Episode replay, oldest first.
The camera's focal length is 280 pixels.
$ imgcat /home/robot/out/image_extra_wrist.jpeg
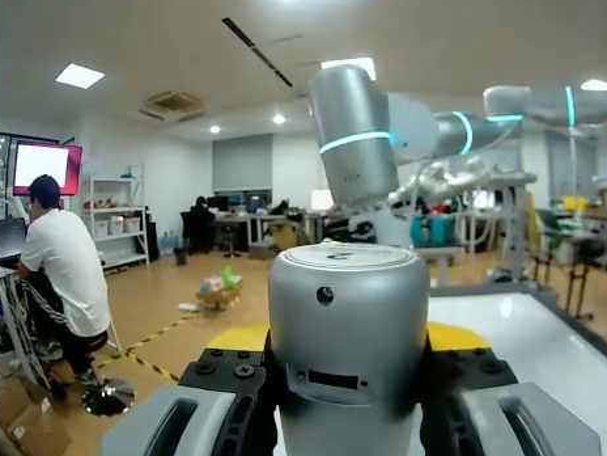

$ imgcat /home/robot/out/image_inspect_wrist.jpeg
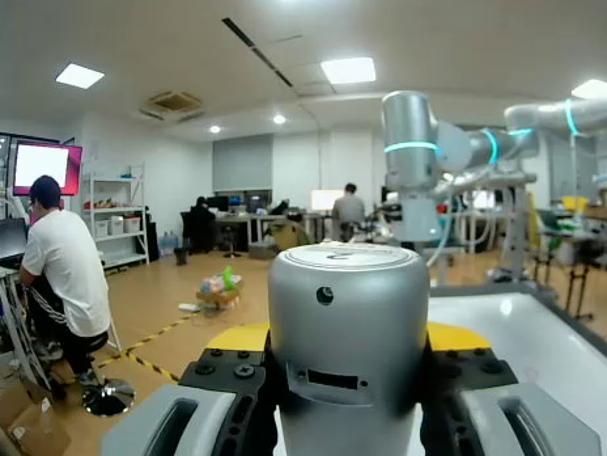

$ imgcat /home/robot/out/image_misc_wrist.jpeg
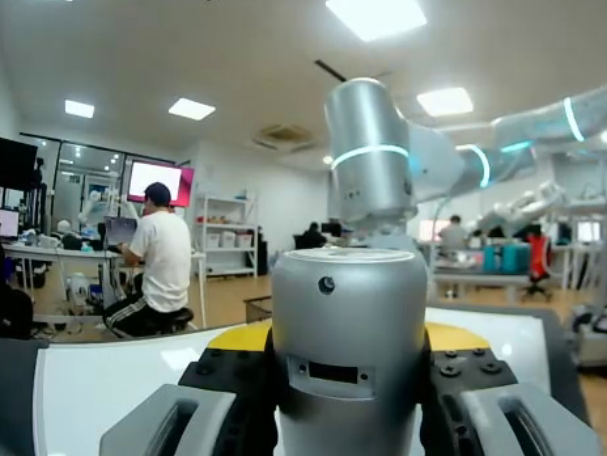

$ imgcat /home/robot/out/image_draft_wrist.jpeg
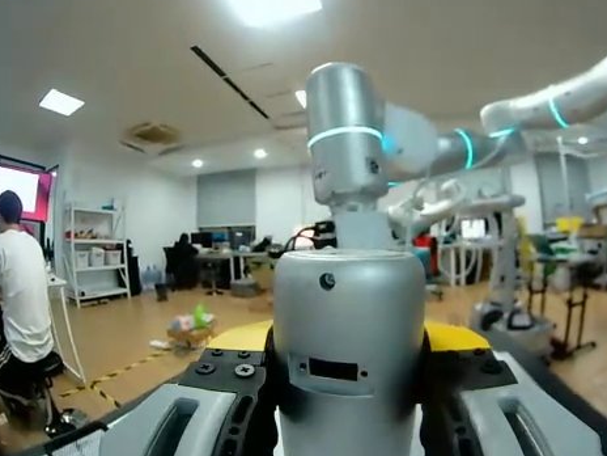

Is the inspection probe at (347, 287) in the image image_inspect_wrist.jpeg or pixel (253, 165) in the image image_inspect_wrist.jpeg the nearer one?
the inspection probe at (347, 287) in the image image_inspect_wrist.jpeg
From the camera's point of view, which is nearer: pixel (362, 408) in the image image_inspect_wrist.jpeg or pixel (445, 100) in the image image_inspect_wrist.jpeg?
pixel (362, 408) in the image image_inspect_wrist.jpeg
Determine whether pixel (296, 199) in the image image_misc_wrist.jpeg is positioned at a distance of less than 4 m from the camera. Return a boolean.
false
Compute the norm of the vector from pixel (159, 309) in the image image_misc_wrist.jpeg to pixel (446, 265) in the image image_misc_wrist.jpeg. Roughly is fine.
1.8 m
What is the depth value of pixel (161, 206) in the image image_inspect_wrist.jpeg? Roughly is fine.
4.9 m
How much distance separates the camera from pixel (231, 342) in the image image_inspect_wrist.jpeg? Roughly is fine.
0.1 m
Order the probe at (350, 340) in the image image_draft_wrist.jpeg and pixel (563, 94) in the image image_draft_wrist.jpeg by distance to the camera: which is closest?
the probe at (350, 340) in the image image_draft_wrist.jpeg
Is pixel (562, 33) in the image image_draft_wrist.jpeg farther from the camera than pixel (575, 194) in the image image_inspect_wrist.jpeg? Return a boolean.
false
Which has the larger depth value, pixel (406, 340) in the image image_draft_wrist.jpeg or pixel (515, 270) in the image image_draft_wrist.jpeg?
pixel (515, 270) in the image image_draft_wrist.jpeg
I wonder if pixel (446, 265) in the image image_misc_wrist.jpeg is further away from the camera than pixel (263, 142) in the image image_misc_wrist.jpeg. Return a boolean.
false
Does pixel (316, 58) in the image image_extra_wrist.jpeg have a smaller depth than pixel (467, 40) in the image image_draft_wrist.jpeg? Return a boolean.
false
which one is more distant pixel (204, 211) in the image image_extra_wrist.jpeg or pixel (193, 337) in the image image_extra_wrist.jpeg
pixel (204, 211) in the image image_extra_wrist.jpeg
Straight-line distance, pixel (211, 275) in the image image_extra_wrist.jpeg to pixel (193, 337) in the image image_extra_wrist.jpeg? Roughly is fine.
1.8 m
